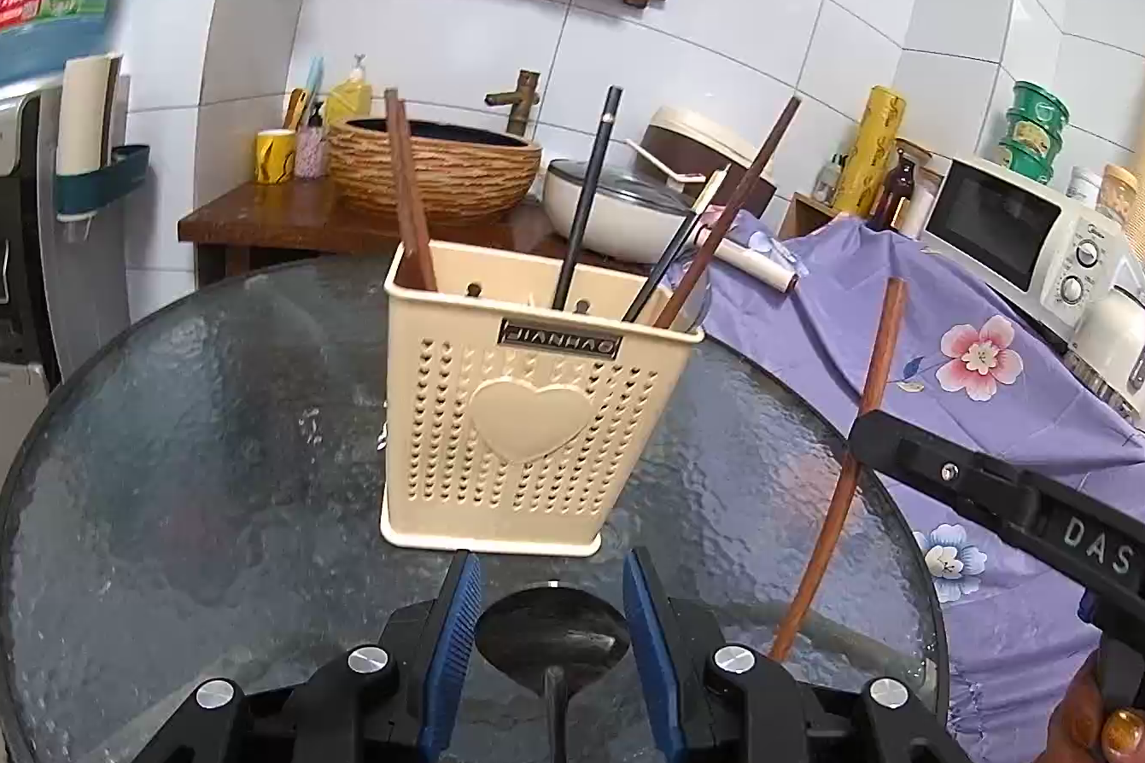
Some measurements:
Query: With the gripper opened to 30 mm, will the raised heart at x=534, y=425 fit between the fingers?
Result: No.
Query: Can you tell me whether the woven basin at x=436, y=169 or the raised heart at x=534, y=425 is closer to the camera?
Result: raised heart
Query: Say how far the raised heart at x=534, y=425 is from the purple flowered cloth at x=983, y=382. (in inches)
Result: 30.9
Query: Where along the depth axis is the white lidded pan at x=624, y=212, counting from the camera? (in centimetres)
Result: 75.7
